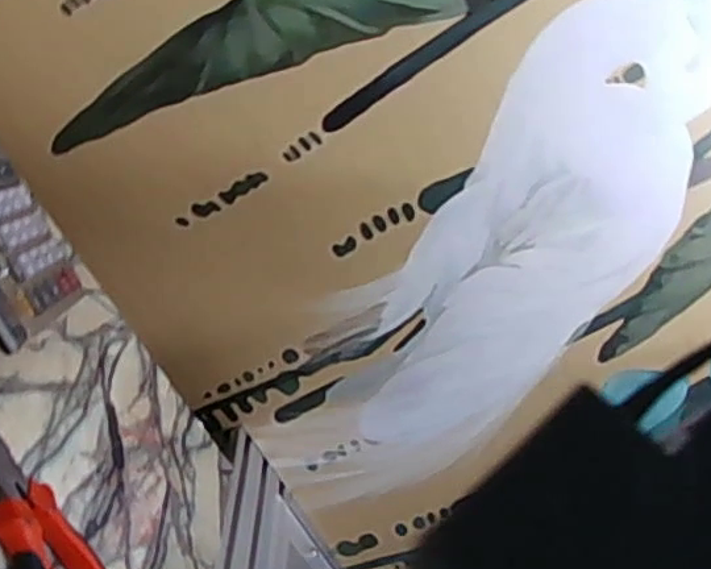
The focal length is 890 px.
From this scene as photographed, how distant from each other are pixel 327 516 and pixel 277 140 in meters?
0.365

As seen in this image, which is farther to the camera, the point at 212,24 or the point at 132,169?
the point at 132,169

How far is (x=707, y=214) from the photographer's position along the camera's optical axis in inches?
27.87

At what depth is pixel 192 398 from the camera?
2.487 feet

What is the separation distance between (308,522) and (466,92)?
0.419 metres

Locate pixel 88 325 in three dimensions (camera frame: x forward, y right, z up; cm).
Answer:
(59.5, -18.5, -2.8)

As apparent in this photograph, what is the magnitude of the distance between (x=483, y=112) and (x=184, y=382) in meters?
0.341

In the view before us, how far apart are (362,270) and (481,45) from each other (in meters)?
0.206

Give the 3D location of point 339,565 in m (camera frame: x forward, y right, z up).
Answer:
(0.835, -0.011, -0.273)

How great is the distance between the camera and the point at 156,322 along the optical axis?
2.379 ft

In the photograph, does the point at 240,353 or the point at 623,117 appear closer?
the point at 623,117

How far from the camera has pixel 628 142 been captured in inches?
26.80

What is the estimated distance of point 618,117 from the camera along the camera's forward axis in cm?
67.2

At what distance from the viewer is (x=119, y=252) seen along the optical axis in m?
0.696

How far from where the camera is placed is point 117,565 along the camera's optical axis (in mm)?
490

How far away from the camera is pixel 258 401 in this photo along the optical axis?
764mm

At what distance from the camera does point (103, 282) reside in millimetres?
706

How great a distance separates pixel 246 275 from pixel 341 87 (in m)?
0.172

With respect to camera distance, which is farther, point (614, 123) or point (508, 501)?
point (614, 123)

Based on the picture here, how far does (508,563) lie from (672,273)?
69.7 cm

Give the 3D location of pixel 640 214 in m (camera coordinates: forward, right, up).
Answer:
(0.705, 0.242, 0.060)

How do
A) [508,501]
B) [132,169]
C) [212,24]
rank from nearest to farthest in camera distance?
[508,501] → [212,24] → [132,169]

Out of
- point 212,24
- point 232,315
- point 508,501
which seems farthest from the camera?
point 232,315
